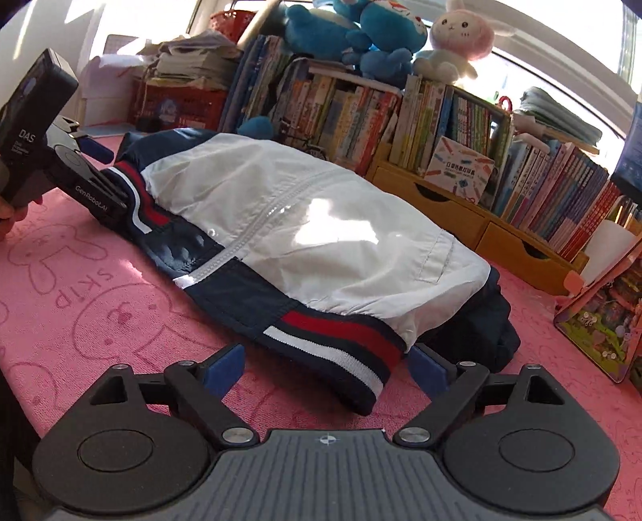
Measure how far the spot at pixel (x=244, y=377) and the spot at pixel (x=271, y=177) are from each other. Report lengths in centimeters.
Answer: 19.0
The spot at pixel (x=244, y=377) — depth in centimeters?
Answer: 16.5
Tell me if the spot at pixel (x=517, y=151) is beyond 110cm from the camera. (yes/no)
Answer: no
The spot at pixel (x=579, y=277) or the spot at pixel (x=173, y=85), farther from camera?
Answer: spot at pixel (x=173, y=85)
